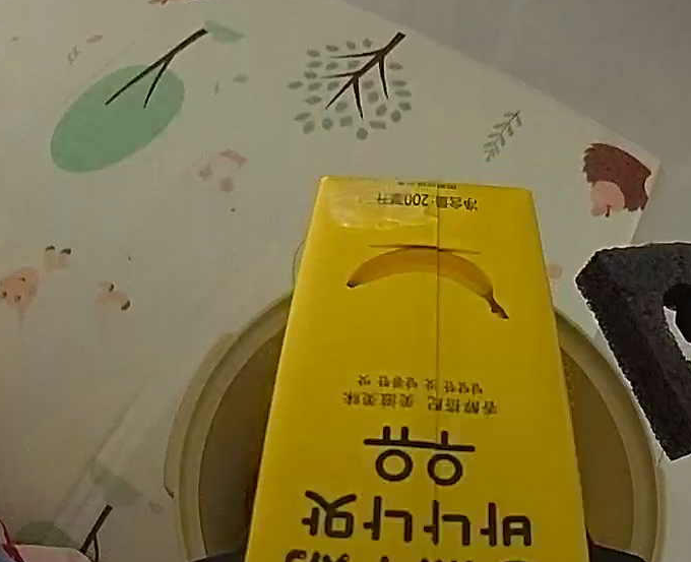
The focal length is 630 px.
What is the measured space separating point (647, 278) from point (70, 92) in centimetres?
85.0

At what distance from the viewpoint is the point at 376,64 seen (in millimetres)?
888

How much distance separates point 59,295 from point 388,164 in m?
0.431

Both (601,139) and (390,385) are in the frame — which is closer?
(390,385)

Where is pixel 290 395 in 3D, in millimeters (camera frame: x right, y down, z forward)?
(-9, 18, 97)

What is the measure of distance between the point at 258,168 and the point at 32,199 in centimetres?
29.5

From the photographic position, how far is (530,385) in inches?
3.76

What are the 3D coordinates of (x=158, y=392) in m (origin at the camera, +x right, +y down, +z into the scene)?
(-0.193, 0.110, 0.613)

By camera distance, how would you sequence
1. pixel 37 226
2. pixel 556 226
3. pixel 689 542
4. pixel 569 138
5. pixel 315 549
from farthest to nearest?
pixel 569 138, pixel 556 226, pixel 37 226, pixel 689 542, pixel 315 549

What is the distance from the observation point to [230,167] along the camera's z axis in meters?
0.766

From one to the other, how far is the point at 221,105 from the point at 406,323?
30.53 inches

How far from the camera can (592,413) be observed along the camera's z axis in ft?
1.244

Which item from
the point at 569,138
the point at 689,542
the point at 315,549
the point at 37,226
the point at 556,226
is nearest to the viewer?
the point at 315,549

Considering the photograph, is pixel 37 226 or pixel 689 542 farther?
pixel 37 226

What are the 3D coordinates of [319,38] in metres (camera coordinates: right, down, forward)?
(-0.046, -0.372, 0.909)

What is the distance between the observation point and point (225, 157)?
773mm

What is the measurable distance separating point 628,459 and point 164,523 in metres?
0.421

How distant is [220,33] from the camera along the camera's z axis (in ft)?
2.952

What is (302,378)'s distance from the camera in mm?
99

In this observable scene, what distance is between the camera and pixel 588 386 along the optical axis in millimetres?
375

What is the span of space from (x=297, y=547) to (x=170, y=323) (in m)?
0.603

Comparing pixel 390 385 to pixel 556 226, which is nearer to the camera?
pixel 390 385

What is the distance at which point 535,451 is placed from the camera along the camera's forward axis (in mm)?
87
